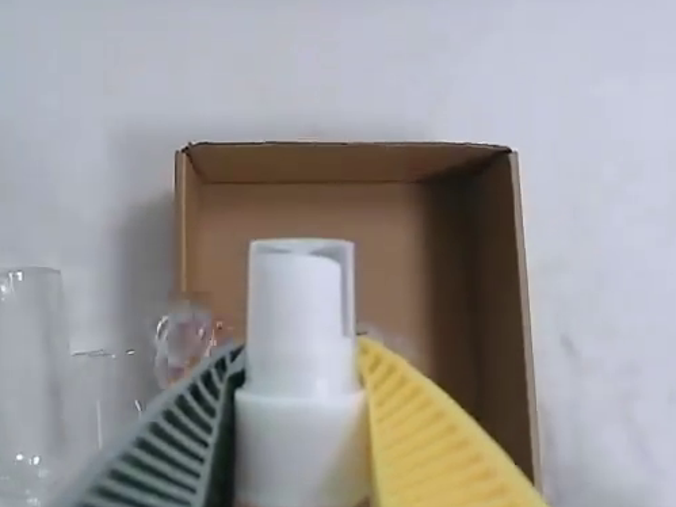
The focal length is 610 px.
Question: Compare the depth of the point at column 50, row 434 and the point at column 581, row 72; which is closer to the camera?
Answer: The point at column 50, row 434.

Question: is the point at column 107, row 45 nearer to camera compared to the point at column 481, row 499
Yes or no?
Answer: No.

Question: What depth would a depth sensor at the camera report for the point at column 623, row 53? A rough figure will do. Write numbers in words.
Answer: Three hundred fifty-two millimetres.

